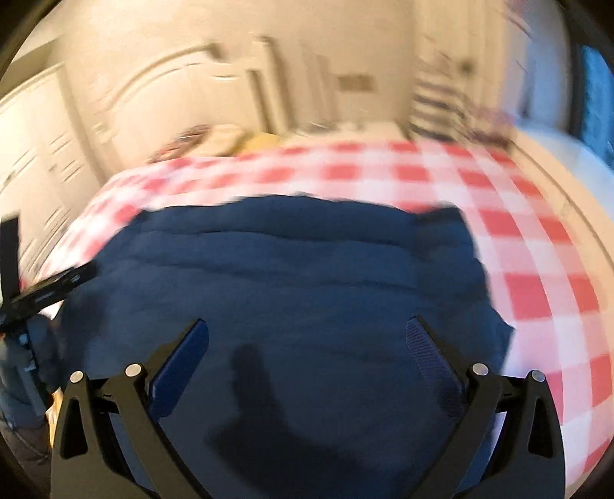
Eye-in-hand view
The distance from the camera to point (269, 52) is 77.7 cm.
The z-distance from the camera to point (384, 422) is 10.6 cm.
Between point (182, 160) and point (212, 65), the lens is nearest to point (182, 160).
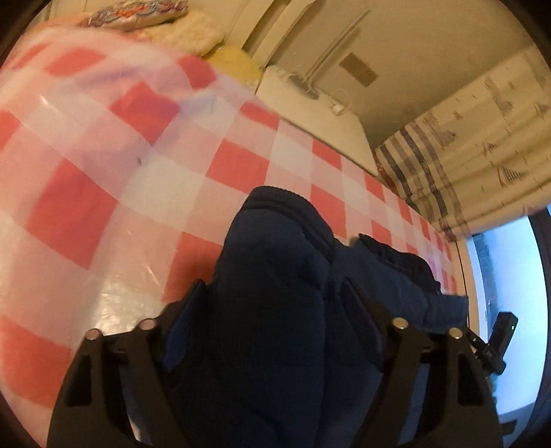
The distance from the camera to point (136, 312) is 10.9 cm.
The z-distance from the camera to point (442, 240) is 51.2 cm.
Between point (113, 146) and point (334, 165), the lens is nearest to point (113, 146).
